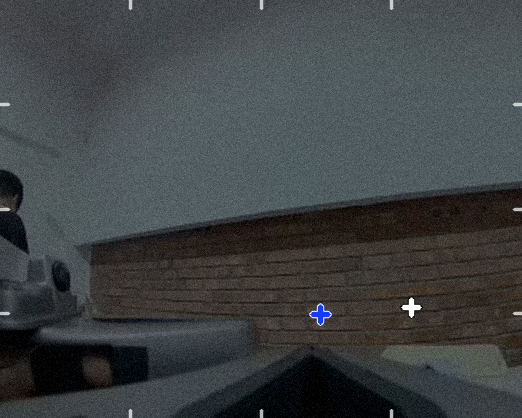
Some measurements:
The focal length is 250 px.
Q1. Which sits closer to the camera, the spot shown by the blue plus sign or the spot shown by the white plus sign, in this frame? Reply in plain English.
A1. Looks like the spot shown by the white plus sign.

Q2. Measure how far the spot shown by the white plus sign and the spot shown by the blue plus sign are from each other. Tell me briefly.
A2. Just about 14.0 inches.

